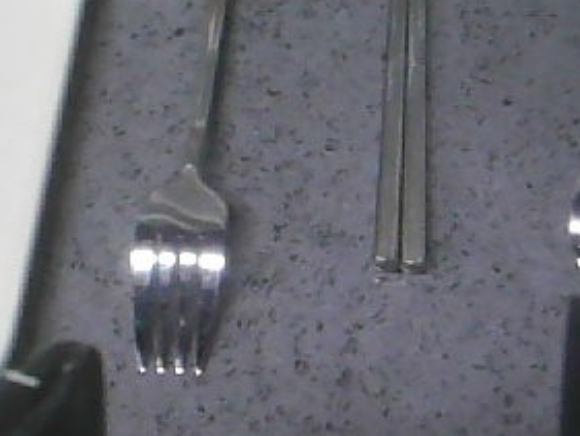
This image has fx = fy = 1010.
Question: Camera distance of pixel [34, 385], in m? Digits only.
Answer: 0.102

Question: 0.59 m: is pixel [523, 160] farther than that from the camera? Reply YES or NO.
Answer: NO

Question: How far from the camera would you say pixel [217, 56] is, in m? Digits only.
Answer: 0.308

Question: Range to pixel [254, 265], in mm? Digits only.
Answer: 277

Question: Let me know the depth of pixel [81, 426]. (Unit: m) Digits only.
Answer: 0.108

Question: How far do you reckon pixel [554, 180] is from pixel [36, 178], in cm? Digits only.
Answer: 14.4

